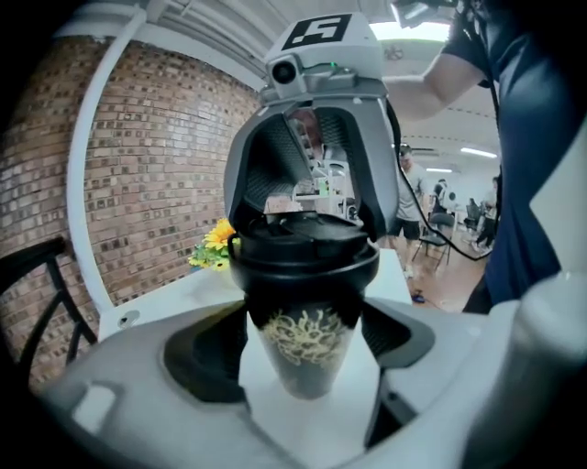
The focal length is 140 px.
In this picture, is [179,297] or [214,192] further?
[214,192]

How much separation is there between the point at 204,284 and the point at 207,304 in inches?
3.67

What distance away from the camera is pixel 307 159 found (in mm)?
142

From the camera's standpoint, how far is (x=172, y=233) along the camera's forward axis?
0.750 meters

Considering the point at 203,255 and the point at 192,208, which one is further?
the point at 192,208

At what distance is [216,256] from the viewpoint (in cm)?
27.5

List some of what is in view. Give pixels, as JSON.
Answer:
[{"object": "travel cup", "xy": [308, 365]}]

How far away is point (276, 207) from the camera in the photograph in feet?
5.626

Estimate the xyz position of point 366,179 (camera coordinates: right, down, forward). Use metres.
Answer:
(0.039, -0.031, 0.072)

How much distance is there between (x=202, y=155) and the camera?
0.860 metres

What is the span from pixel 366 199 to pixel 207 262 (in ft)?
1.164

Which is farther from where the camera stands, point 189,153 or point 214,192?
point 214,192

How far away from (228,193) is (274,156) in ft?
0.191

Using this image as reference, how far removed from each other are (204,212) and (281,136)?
1.103m

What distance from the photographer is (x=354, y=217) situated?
238.6 centimetres

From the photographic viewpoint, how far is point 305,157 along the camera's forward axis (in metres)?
0.139

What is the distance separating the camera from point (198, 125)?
76.8 centimetres

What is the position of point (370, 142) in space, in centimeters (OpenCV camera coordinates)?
(4.6, -5.9, 7.5)
